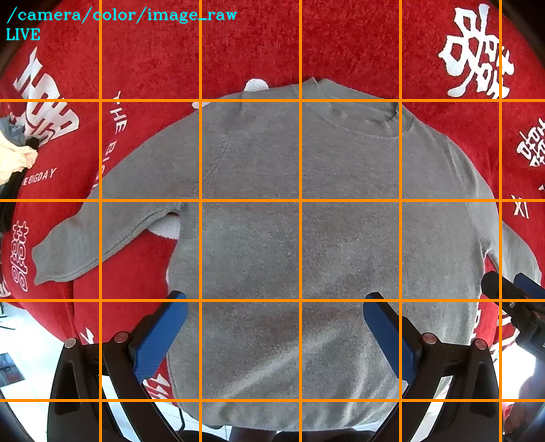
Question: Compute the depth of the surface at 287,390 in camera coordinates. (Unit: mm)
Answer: 167

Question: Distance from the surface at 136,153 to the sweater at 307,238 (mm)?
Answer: 264

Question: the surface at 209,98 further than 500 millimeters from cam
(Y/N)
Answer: N

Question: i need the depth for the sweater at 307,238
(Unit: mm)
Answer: 206

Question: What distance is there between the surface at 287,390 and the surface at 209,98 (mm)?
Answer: 401

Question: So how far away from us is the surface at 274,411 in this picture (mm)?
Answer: 165

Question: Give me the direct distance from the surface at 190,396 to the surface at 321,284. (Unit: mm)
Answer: 200

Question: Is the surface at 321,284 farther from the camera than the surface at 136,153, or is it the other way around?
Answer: surface at 136,153

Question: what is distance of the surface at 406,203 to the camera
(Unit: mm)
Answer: 219

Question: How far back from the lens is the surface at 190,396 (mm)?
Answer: 165

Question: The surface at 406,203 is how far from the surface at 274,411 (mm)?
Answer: 292

